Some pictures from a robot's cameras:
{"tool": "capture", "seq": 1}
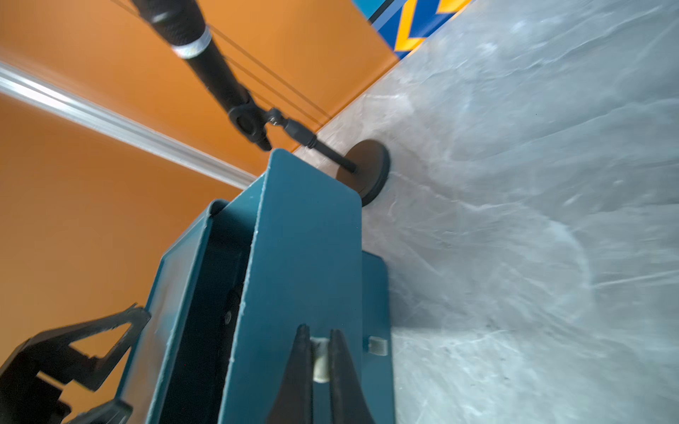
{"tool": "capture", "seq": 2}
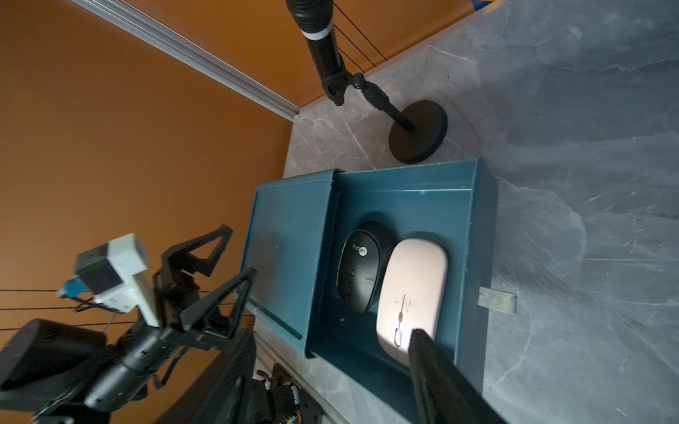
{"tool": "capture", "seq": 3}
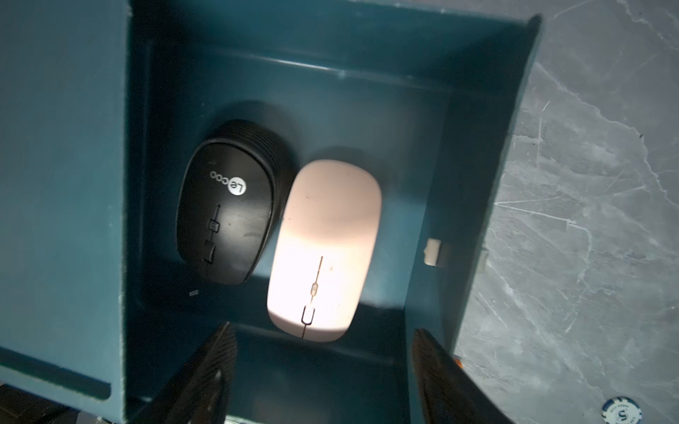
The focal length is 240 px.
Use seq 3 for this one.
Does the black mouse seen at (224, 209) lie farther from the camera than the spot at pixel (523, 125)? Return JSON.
{"estimate": false}
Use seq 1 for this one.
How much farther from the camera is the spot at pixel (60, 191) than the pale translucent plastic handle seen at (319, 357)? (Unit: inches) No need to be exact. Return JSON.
{"estimate_in": 18}
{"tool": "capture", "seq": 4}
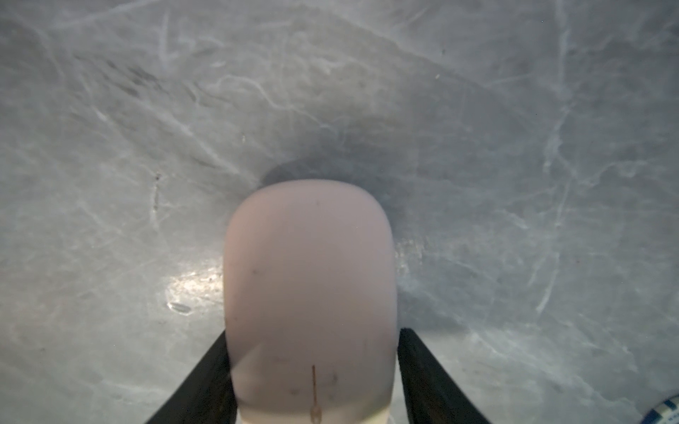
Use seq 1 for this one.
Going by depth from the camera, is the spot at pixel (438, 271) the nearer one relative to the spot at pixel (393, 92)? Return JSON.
{"estimate": true}
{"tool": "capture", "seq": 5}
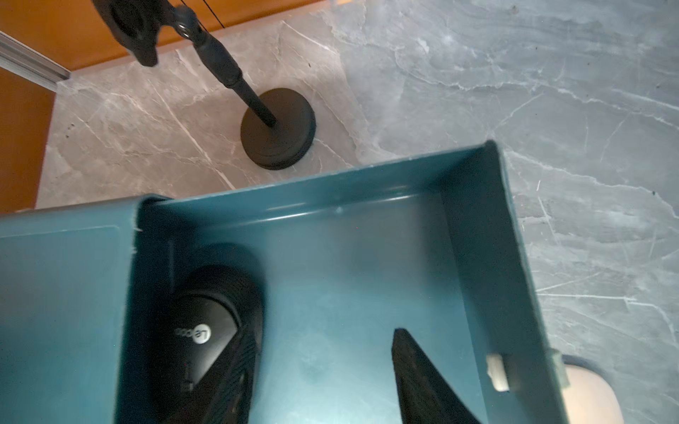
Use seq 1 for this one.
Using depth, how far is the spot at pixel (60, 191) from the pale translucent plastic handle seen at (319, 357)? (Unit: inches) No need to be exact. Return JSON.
{"estimate_in": 31}
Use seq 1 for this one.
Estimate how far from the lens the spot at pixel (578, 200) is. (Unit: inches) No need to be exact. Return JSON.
{"estimate_in": 8}
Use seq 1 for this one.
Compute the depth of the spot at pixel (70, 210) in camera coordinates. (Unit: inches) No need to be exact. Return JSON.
{"estimate_in": 22}
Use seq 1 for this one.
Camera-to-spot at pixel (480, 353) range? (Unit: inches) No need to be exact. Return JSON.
{"estimate_in": 8}
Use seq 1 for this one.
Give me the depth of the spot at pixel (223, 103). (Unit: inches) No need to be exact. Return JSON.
{"estimate_in": 11}
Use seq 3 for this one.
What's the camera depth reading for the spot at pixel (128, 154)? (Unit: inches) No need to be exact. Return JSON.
{"estimate_in": 4}
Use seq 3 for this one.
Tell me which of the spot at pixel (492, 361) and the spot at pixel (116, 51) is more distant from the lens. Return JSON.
{"estimate": "spot at pixel (492, 361)"}
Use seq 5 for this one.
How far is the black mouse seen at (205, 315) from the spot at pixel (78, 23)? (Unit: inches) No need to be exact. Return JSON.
{"estimate_in": 24}
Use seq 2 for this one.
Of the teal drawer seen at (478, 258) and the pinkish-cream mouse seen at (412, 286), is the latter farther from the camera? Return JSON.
{"estimate": true}
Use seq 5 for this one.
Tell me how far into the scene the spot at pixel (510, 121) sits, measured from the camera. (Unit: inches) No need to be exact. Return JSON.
{"estimate_in": 11}
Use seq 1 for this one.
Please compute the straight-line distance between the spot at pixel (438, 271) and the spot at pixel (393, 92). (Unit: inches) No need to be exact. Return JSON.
{"estimate_in": 12}
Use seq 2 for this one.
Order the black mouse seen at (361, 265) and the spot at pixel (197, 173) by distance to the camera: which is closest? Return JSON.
{"estimate": "black mouse seen at (361, 265)"}
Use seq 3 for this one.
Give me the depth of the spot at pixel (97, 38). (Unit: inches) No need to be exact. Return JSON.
{"estimate_in": 4}
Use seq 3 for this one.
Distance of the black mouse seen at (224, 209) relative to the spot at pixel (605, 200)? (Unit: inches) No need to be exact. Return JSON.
{"estimate_in": 15}
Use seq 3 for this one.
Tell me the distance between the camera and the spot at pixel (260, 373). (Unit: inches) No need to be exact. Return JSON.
{"estimate_in": 6}
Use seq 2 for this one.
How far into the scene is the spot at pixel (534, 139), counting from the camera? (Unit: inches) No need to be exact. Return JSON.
{"estimate_in": 13}
